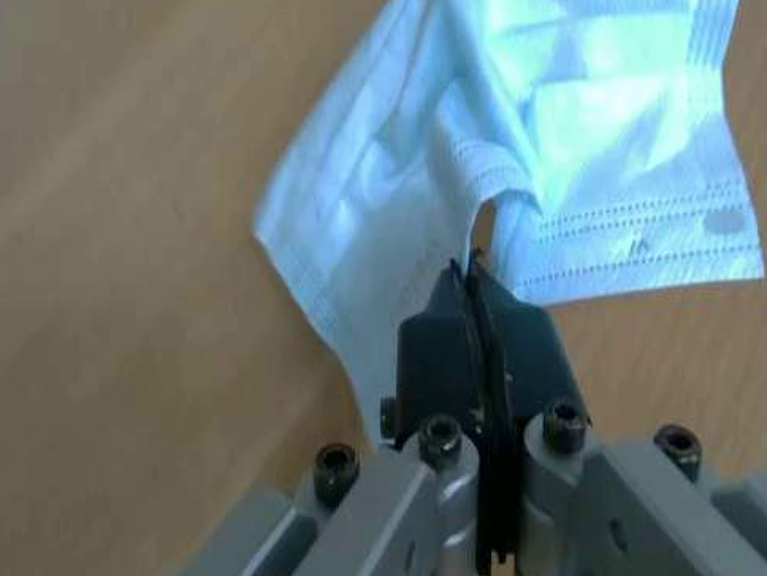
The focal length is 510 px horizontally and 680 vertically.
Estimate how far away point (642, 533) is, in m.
0.073
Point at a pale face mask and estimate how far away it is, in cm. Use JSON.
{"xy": [536, 75], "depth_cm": 17.4}
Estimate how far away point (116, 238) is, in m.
0.196
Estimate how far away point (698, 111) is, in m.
0.178
